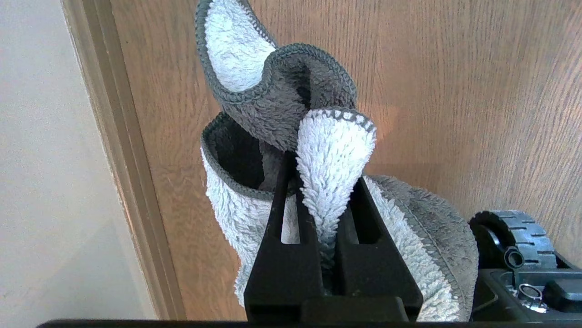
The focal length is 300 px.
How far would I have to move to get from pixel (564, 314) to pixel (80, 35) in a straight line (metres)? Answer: approximately 0.64 m
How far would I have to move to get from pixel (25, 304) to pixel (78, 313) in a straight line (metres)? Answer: approximately 0.08 m
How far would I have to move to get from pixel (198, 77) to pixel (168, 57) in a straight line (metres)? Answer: approximately 0.05 m
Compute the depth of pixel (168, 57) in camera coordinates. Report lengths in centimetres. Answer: approximately 43 cm
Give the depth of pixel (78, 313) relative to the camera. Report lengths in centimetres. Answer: approximately 37 cm
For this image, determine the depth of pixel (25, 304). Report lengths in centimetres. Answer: approximately 30 cm
